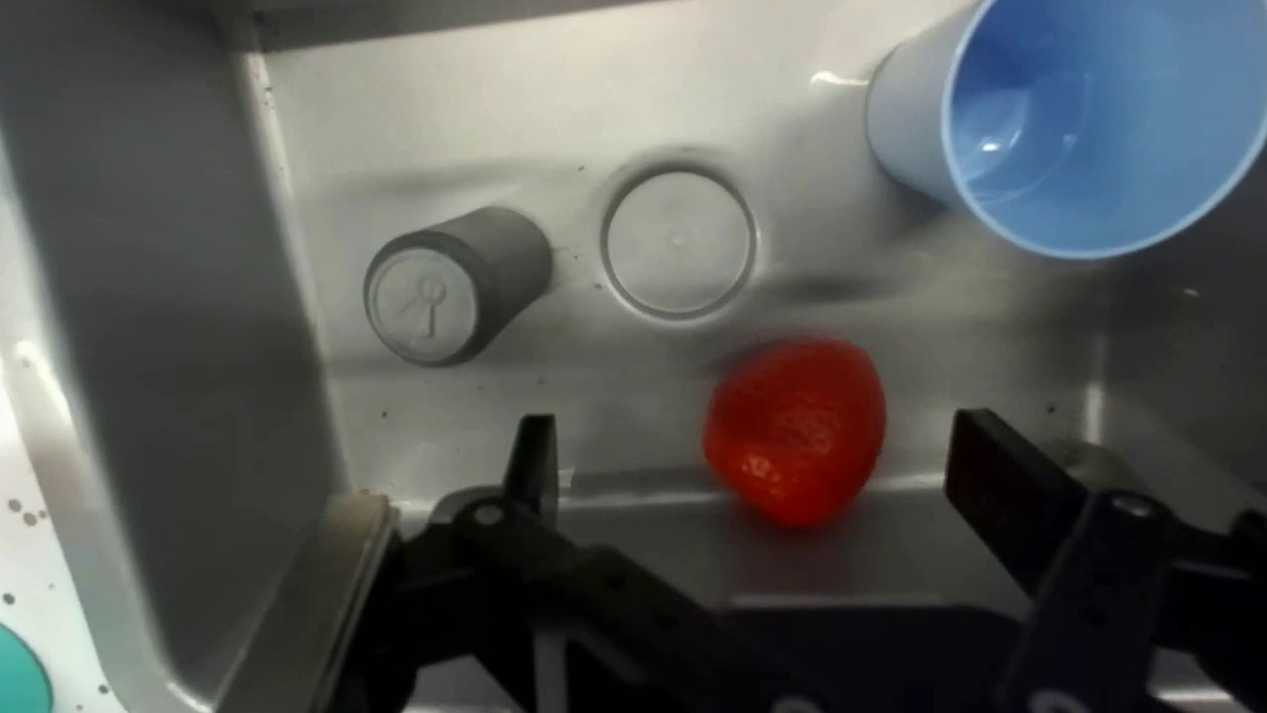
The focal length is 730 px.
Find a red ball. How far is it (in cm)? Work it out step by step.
Location: (797, 431)
Edges: (729, 374), (871, 473)
Size in the image = sqrt((871 - 729)**2 + (473 - 374)**2) = 173 px
True size ~ 4.2 cm
Distance from the camera = focal length * true size / size in the image = 730 * 4.2 / 173 = 17.7 cm
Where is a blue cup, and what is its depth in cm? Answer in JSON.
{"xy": [1079, 130], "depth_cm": 14.9}
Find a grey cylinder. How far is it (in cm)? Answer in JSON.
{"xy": [455, 288], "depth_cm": 14.3}
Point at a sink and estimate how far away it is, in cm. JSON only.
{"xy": [436, 427], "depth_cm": 21.4}
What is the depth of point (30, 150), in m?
0.135
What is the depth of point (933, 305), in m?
0.192
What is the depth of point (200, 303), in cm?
17.3
